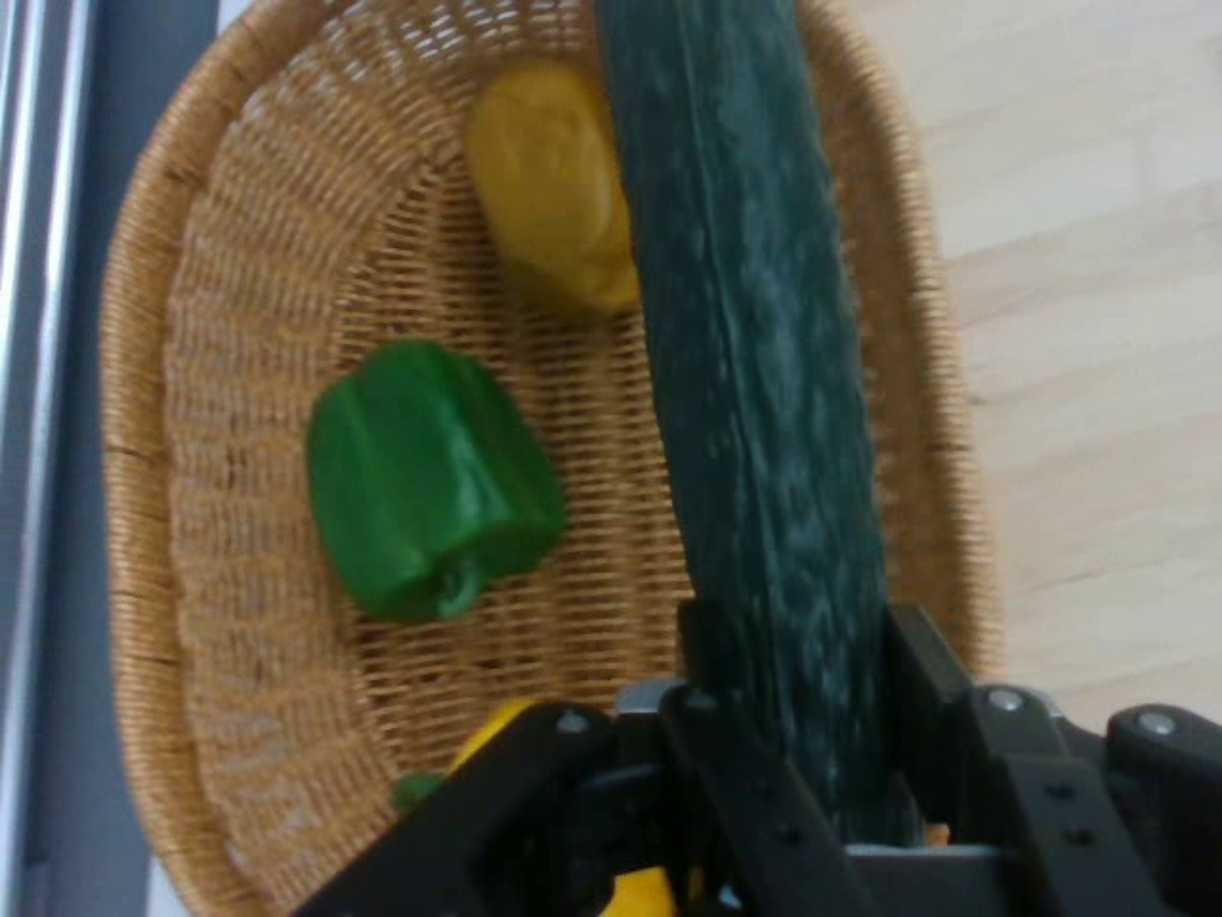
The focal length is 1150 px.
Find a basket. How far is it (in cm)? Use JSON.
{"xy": [189, 574], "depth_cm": 38.6}
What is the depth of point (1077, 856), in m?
0.096
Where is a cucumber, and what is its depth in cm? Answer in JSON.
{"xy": [755, 381], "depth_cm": 15.7}
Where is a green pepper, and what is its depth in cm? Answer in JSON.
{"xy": [430, 478], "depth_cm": 35.5}
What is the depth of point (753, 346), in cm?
15.7
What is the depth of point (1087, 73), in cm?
38.9
